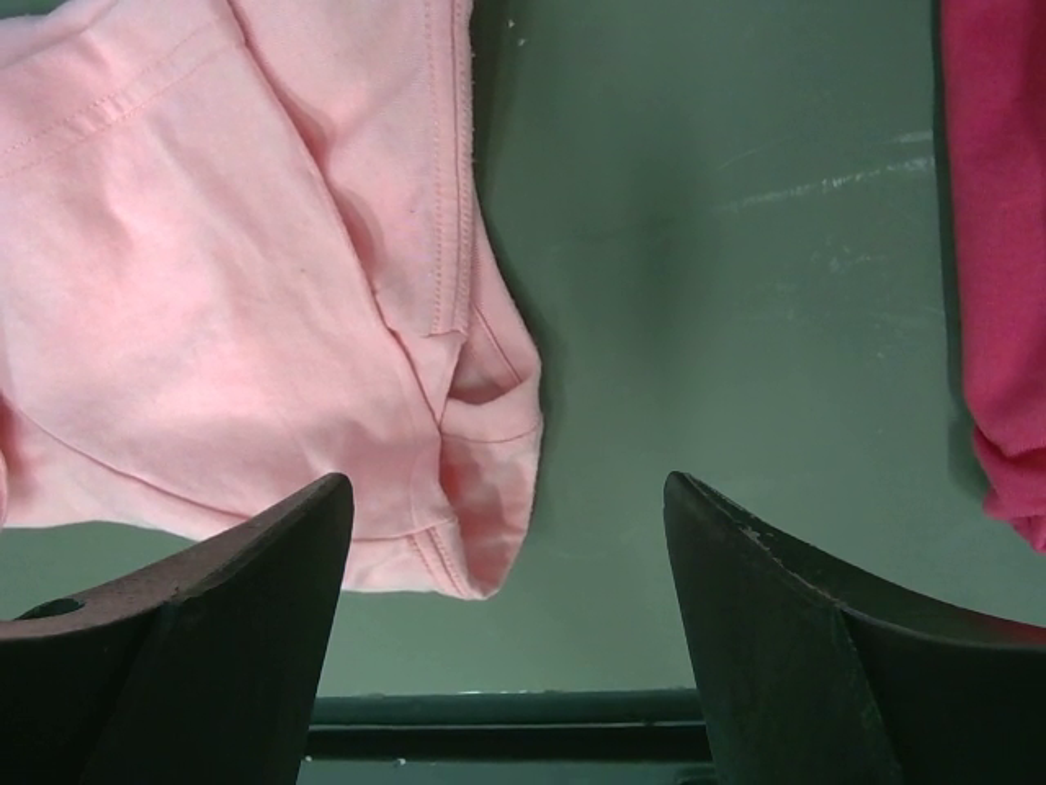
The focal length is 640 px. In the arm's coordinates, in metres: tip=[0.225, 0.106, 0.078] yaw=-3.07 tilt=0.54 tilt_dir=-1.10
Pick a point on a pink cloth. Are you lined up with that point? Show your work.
Pink cloth: pixel (255, 303)
Going straight down, the gripper lands at: (557, 383)
Offset right in the picture ~ -0.100 m
Offset up in the picture ~ 0.024 m
Picture right, in the arm's axes = (cos(yaw), sin(yaw)) = (cos(-3.07), sin(-3.07)) = (-0.997, -0.072)
Picture up, in the arm's axes = (-sin(yaw), cos(yaw)) = (0.072, -0.997)
Move = offset right * picture right + offset up * picture up = -0.100 * (-0.997, -0.072) + 0.024 * (0.072, -0.997) = (0.101, -0.017) m
Goal = tip + move = (0.225, 0.106) + (0.101, -0.017) = (0.326, 0.089) m
Distance to move = sqrt(0.101**2 + (-0.017)**2) = 0.102 m
Lined up (within 0.02 m)? 0.102 >= 0.02, so no
